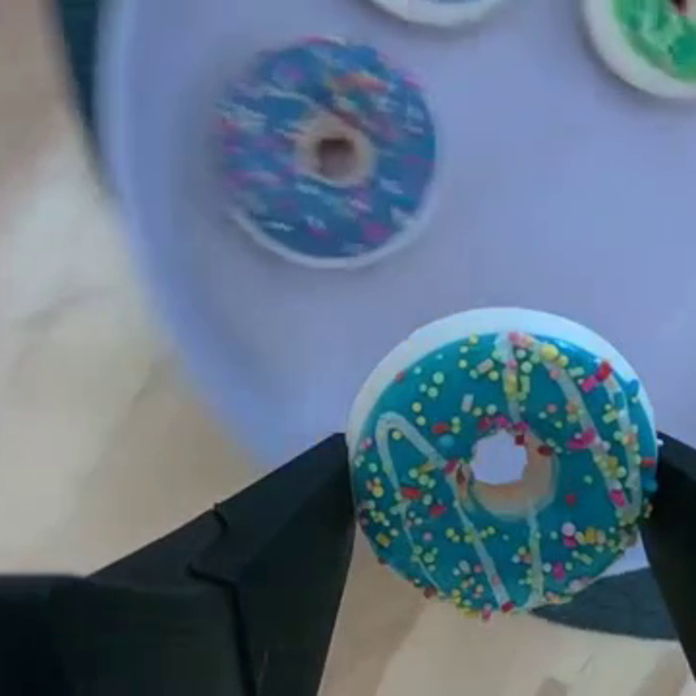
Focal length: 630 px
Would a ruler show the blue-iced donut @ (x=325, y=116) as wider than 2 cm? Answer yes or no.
yes
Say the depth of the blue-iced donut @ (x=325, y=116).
about 13.3 cm
